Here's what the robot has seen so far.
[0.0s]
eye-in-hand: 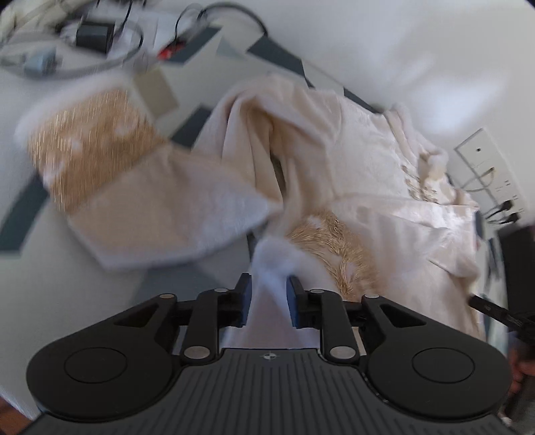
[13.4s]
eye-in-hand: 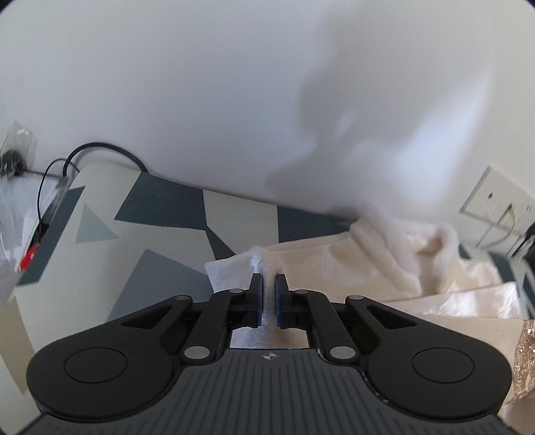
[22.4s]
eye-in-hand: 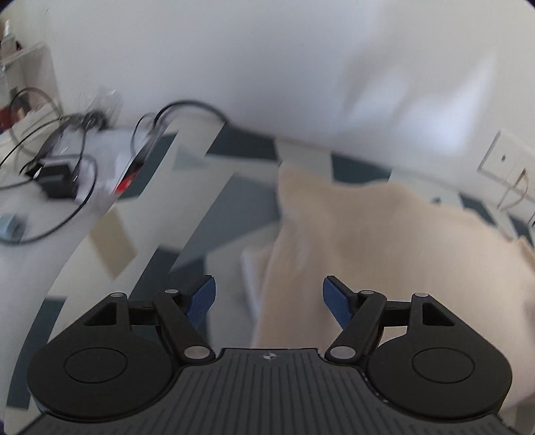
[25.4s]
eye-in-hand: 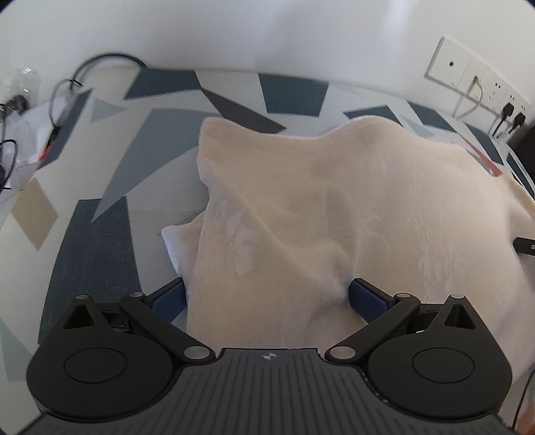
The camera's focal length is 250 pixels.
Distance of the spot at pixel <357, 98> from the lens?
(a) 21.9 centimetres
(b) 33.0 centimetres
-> b
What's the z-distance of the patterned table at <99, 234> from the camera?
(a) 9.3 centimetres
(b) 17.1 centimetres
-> b
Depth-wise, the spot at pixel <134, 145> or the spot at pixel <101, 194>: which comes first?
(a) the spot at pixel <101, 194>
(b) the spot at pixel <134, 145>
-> a
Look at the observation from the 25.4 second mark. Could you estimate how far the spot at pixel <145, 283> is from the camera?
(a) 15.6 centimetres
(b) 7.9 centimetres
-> a
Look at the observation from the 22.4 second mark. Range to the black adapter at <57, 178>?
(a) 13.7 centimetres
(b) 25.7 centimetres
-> b
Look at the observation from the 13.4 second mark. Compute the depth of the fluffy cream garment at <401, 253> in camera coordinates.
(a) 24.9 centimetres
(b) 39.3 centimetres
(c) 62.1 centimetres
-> a
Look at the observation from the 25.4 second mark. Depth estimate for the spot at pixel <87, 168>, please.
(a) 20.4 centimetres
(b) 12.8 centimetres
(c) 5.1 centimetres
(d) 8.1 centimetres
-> a
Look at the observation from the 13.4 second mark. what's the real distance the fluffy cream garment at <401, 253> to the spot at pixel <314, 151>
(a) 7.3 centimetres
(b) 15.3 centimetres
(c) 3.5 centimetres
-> b
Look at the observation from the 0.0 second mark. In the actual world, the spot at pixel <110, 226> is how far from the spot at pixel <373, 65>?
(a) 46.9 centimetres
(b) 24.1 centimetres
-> a
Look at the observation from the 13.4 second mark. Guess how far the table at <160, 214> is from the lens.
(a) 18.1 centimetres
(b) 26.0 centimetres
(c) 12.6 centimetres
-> b
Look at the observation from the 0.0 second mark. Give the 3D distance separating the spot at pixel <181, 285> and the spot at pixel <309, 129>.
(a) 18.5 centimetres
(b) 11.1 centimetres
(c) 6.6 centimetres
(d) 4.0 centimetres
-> a
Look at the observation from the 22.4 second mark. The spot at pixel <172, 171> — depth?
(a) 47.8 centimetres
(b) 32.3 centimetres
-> b
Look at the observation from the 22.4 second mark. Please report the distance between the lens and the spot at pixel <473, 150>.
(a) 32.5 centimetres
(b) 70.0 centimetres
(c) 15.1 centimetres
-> a
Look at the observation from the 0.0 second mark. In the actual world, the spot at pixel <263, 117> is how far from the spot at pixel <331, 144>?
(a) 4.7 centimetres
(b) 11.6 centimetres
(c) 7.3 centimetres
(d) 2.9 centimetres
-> b
